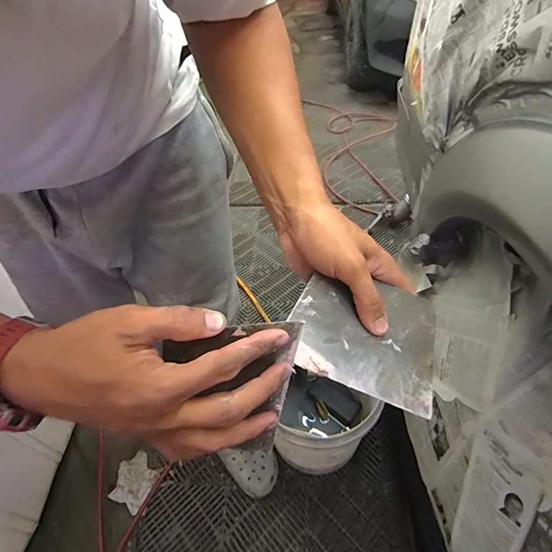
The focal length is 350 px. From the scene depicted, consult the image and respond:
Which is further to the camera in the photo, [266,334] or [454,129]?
[454,129]

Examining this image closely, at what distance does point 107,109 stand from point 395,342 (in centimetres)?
36.6

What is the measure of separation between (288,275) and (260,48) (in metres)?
1.16

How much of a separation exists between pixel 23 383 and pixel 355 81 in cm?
279.0

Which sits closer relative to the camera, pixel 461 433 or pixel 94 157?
pixel 94 157

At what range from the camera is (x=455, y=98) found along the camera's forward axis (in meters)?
0.58

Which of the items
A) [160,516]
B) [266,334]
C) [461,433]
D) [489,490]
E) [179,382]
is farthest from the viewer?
[160,516]

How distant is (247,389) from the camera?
0.25 m

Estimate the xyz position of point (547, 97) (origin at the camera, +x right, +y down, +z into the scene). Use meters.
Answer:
(0.284, -0.187, 0.368)

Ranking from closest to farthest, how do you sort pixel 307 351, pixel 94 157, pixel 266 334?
pixel 266 334, pixel 307 351, pixel 94 157

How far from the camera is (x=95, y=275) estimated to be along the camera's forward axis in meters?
0.56

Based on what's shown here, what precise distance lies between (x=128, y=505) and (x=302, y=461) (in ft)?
1.54

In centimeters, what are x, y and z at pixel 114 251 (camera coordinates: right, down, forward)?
(-23.3, -3.5, 50.6)

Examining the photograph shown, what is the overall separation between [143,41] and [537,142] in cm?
43.1

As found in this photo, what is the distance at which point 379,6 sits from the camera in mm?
2197

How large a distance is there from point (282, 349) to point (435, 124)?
57.0 cm

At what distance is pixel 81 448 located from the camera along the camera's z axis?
1.04 metres

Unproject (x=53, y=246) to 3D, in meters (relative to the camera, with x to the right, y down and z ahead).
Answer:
(-0.318, -0.042, 0.502)

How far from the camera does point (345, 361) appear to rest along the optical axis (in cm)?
29.3

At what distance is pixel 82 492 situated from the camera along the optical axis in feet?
3.13

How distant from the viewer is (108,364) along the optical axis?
0.22m

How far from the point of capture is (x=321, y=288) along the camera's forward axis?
309 millimetres

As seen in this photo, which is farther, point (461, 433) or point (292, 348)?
point (461, 433)
